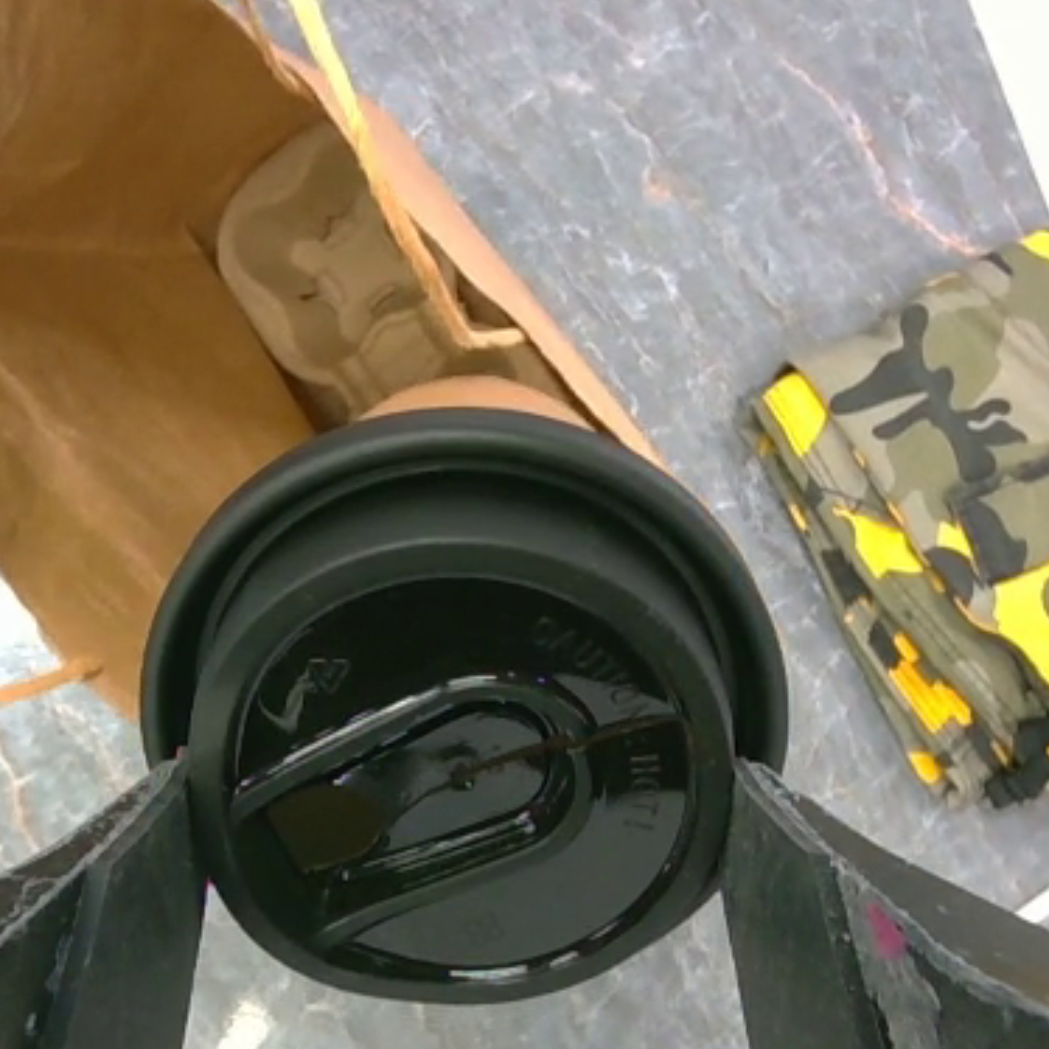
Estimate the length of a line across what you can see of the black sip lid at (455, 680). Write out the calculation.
Actual size ≈ 7.9 cm
Endpoints: (333, 435), (600, 970)
Size in pixels = √((600 - 333)² + (970 - 435)²) = 598 px
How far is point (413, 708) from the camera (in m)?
0.13
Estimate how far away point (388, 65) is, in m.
0.61
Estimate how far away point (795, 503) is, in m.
0.61
